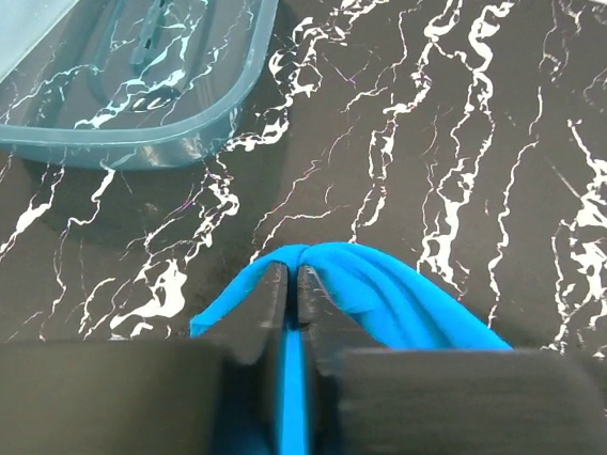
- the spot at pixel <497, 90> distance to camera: 350 mm.
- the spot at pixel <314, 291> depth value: 117 mm.
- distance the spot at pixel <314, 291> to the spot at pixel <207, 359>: 83 mm.
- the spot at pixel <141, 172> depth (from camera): 319 mm.
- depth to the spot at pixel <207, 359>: 35 mm.
